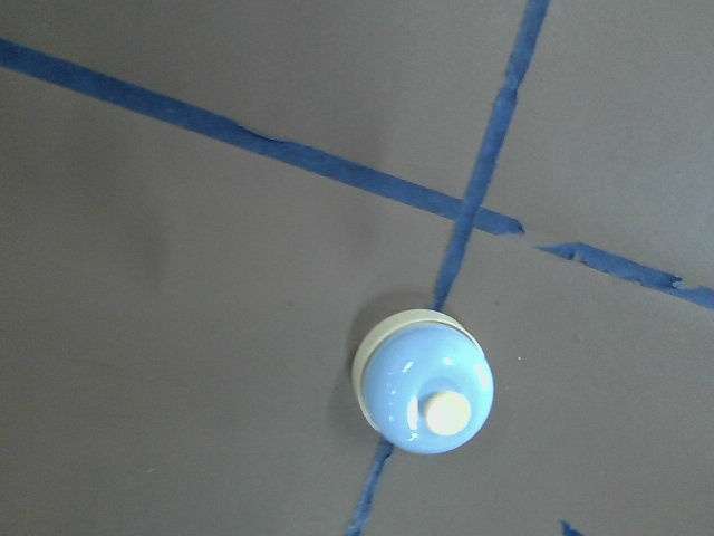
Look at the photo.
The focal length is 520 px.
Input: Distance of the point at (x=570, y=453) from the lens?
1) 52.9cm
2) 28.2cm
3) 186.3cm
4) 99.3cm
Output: 2
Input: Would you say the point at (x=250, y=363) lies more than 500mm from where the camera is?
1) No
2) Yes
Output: 1
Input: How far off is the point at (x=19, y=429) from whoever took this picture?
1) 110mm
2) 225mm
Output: 2
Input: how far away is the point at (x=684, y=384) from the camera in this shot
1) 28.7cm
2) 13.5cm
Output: 1
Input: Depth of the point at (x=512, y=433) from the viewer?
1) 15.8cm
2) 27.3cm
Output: 2
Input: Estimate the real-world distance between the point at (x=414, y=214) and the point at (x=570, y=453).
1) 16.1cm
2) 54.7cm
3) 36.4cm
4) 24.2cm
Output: 1
